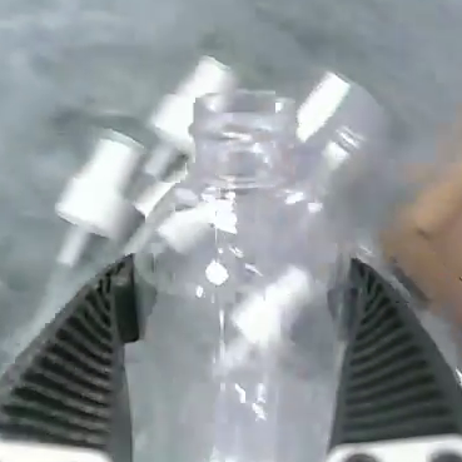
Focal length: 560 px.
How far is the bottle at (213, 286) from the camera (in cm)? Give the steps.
Physical size ≈ 4.2 cm
Endpoints: (136, 285), (333, 289)
Apparent size = √((333 - 136)² + (289 - 285)²) = 197 px
Distance = focal length × physical size / apparent size = 560 × 4.2 / 197 = 11.9 cm
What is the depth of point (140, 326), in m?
0.12
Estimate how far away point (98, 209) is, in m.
0.24
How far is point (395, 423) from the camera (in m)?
0.08
